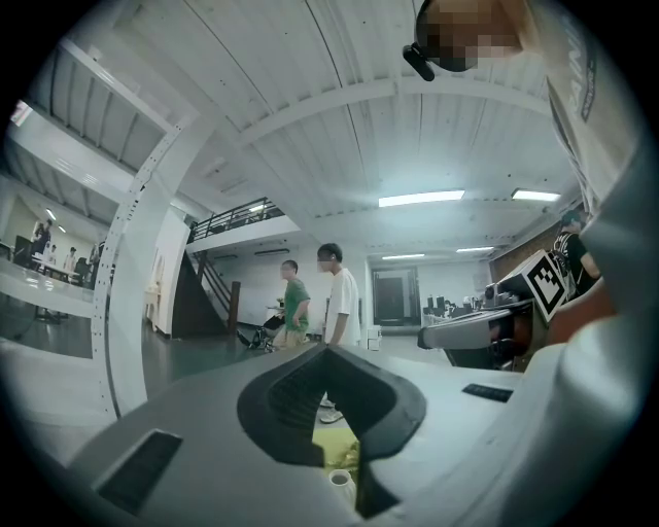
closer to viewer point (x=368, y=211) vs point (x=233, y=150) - Point (x=233, y=150)
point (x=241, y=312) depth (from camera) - 15.0 ft
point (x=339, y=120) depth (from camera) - 4.2 ft
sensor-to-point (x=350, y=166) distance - 6.2 ft
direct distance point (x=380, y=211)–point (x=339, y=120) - 6.2 ft
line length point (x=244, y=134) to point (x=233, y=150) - 0.8 ft
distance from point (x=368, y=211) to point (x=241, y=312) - 15.7 ft
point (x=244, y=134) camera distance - 4.4 ft
